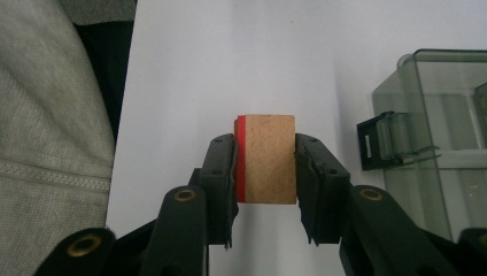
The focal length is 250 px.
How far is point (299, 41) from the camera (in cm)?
16.4
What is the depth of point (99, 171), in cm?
17.7
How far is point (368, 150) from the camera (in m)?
0.134
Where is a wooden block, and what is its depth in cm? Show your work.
Location: (270, 159)
Edges: (265, 115), (265, 202)
Apparent size = 202 - 115 = 87 px
Actual size ≈ 2.9 cm
Distance = focal length * actual size / apparent size = 250 * 2.9 / 87 = 8.3 cm
